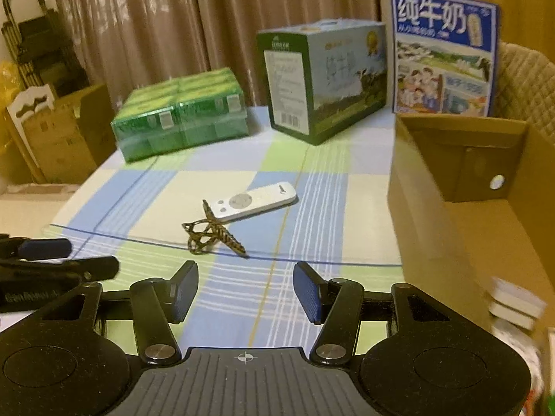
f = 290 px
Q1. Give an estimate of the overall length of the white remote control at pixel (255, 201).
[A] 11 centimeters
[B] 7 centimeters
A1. A

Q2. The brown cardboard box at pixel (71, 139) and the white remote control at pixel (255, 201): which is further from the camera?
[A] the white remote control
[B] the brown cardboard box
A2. B

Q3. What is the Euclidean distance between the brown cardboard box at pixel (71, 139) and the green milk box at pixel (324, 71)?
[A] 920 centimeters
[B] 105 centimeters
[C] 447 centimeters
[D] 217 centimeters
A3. B

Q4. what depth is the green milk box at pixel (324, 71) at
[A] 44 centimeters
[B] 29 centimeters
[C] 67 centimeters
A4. A

